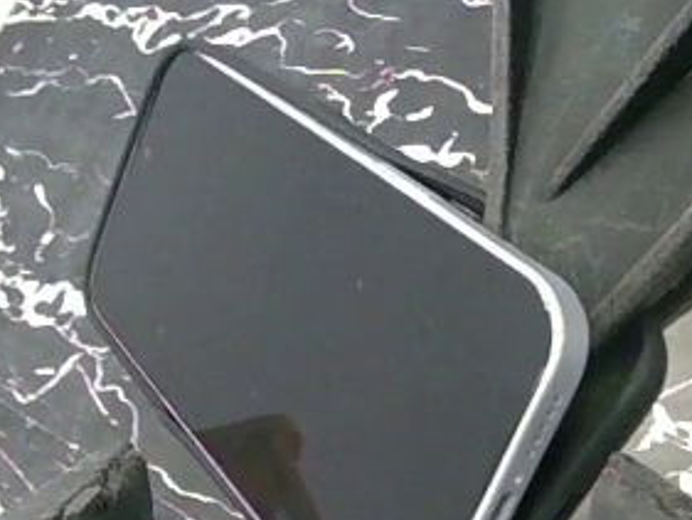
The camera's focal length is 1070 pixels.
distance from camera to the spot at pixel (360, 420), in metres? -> 0.179
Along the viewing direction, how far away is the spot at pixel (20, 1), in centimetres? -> 66.3
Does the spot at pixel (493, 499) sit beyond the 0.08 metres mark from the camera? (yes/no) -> Yes
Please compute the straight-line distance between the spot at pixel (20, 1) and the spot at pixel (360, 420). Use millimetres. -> 554
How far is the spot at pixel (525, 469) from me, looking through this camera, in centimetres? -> 15.6
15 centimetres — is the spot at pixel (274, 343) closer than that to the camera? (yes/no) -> No
